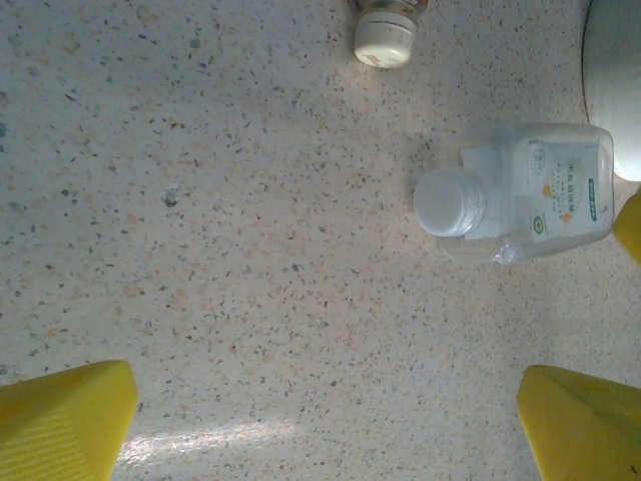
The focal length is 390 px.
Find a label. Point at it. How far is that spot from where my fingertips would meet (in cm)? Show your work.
Where the fingertips would meet: pixel (325, 383), depth: about 9.3 cm
Label: pixel (564, 169), depth: about 25.3 cm
Forward = object depth - fingertip depth = 25.3 - 9.3 = 16.0 cm
Right of the fingertips: about 15.8 cm
Down from the fingertips: about -8.0 cm
Total distance = sqrt(forward^2 + right^2 + down^2) = sqrt(16.0^2 + 15.8^2 + (-8.0)^2) = 23.9 cm
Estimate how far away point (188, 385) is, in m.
0.183
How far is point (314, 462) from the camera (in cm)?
22.2
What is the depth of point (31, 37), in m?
0.145
